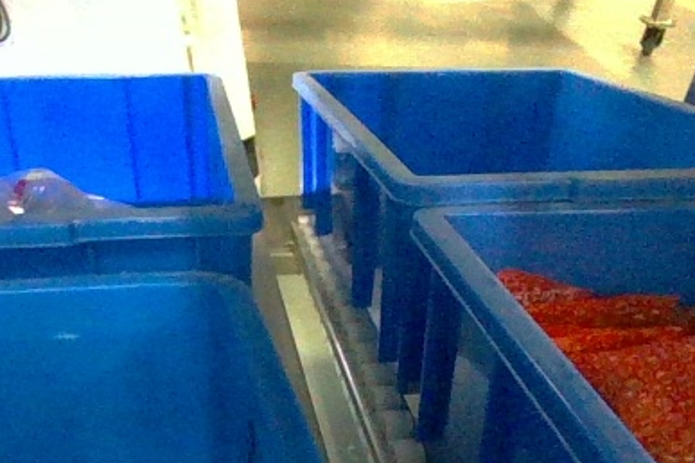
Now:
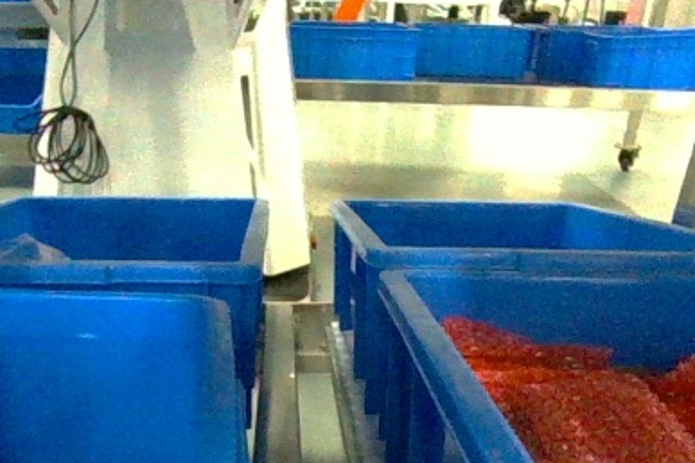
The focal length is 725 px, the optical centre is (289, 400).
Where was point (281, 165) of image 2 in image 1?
[215, 17]
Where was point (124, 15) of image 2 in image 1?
out of view
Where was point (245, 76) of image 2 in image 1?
out of view
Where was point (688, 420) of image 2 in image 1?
out of view
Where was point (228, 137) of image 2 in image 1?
out of view
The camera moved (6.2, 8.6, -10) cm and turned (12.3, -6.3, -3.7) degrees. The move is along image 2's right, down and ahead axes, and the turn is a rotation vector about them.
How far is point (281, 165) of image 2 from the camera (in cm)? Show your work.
Match in image 1: (215, 17)
Lens distortion: small
Corrected for the turn = (215, 17) rotated by (-12.3, 6.3, 3.7) degrees = (316, 198)
Shift in x = 316 - 281 = 35 px
Pixels from centre = 316 - 289 = 27 px
Depth = (focal length · move right - pixels from centre · move ahead) / shift = (725 · 6.2 - 27 · (-10)) / 35 = (4495 - (-270)) / 35 = 4765 / 35 = 136.1 cm
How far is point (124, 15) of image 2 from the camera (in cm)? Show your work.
Match in image 1: out of view, so can't triangulate
Depth by eye ≈ 123.7 cm
